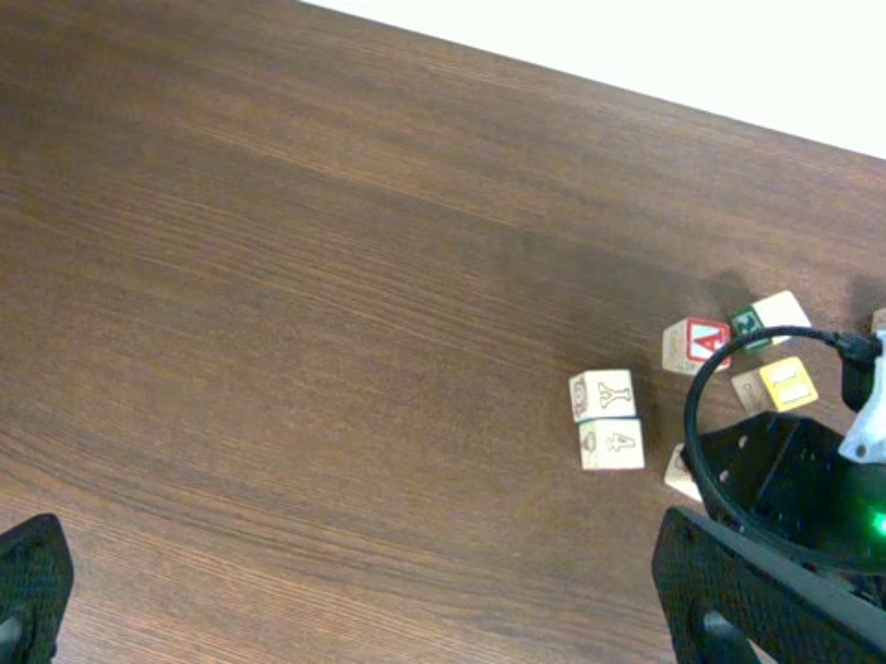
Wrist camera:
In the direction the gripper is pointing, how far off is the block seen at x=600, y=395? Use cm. Approximately 25.7 cm.
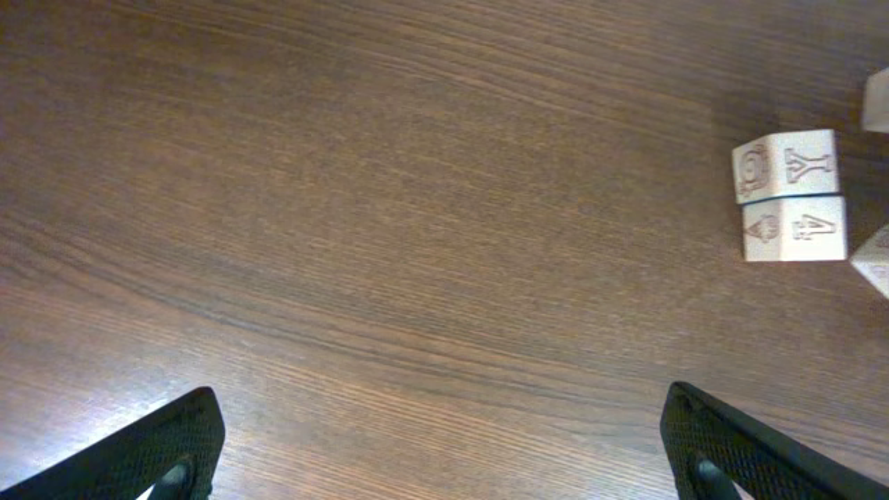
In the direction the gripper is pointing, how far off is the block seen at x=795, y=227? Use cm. Approximately 12.6 cm.
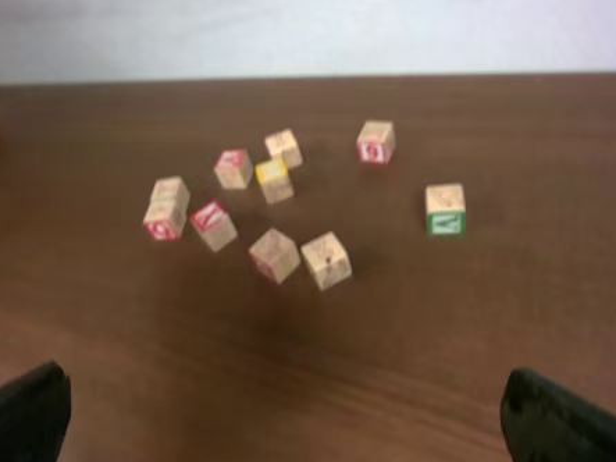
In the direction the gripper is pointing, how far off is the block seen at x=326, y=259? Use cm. Approximately 25.3 cm.
